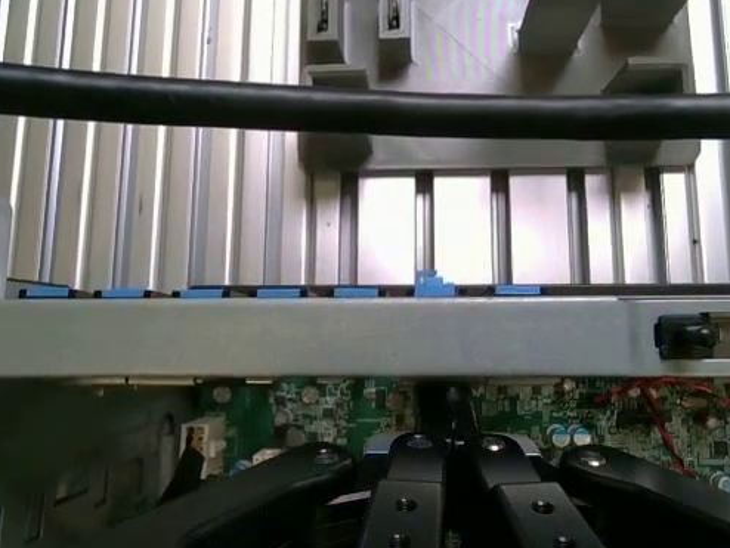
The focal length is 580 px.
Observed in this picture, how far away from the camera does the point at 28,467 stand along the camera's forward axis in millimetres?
172

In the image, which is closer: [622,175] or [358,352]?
[358,352]

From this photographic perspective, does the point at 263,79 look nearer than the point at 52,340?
No

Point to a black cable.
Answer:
(371, 112)

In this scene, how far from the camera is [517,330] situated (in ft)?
0.398

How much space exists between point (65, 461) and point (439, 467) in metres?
0.138

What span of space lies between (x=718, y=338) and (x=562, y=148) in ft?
0.633

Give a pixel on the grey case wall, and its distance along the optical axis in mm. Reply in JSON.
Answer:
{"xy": [371, 336], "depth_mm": 123}

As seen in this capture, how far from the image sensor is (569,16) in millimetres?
263

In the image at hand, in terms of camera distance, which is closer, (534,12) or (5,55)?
(534,12)

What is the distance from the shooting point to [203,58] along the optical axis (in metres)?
0.318

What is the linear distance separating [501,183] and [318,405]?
14.4 cm

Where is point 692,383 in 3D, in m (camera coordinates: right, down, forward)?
(0.149, 0.050, 0.257)

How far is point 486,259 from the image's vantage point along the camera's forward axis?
29.4cm

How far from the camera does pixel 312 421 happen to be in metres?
0.275

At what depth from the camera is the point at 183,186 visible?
31.0cm

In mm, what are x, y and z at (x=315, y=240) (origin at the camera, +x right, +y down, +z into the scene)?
(-25, -18, 301)

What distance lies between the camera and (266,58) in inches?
12.40

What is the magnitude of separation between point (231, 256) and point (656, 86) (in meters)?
0.225
